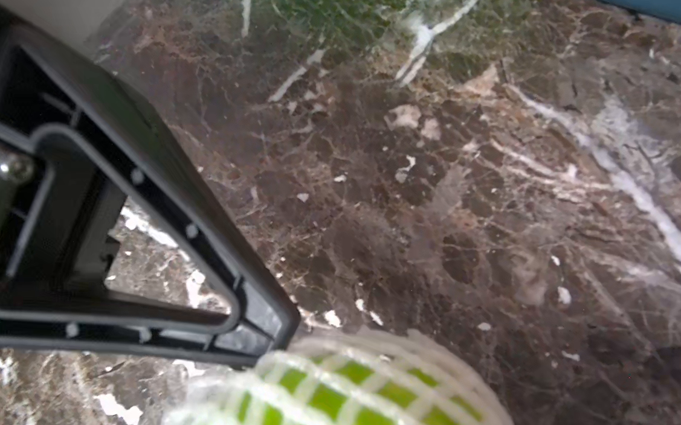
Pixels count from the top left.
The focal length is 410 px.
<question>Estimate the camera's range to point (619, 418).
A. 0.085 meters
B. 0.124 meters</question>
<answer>B</answer>
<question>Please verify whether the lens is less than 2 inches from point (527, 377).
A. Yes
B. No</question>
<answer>B</answer>
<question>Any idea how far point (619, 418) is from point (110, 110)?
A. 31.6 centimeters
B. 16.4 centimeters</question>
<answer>B</answer>
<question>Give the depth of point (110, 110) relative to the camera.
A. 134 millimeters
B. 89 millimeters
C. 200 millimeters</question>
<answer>B</answer>
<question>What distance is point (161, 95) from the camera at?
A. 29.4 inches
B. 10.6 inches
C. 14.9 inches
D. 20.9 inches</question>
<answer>B</answer>
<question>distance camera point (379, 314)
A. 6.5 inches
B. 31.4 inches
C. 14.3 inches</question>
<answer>A</answer>
